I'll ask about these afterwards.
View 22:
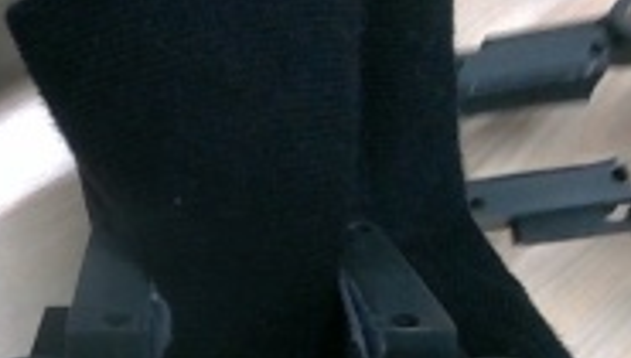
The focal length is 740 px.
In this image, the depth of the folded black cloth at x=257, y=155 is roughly 3.0 inches.
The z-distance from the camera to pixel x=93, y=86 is 2.8 inches.
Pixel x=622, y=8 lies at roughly 6.9 inches from the camera.
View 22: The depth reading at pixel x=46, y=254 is 5.6 inches.
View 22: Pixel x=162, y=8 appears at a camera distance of 2.7 inches.
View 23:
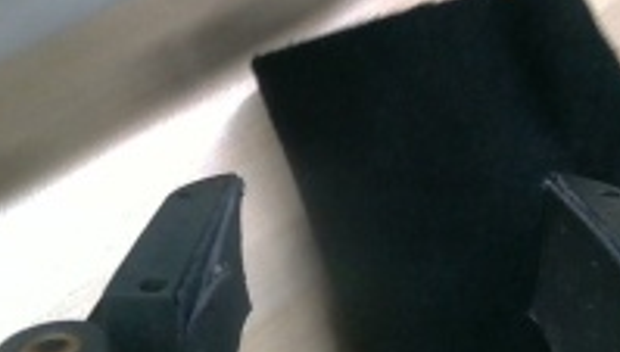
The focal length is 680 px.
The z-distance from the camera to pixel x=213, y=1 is 6.6 inches.
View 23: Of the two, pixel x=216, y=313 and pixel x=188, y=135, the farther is pixel x=188, y=135.
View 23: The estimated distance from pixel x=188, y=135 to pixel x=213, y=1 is 1.4 inches.
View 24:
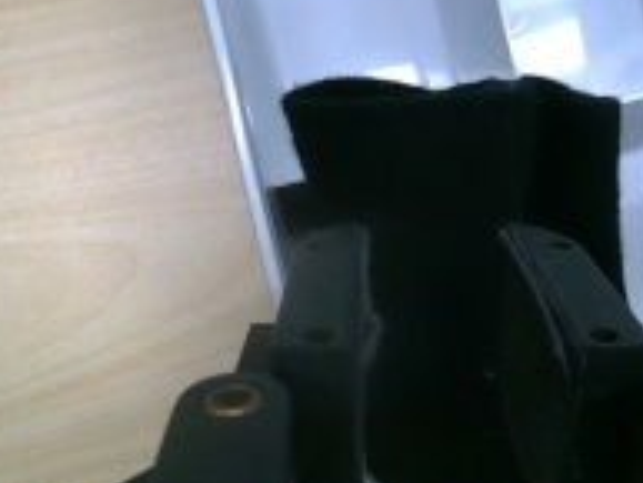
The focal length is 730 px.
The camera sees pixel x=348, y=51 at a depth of 8.4 inches.
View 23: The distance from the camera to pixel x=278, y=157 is 6.5 inches.
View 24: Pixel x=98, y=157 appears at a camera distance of 8.5 inches.
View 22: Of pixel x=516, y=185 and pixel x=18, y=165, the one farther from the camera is pixel x=516, y=185.
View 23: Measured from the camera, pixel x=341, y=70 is 5.6 inches away.
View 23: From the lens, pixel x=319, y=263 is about 6.4 inches away.
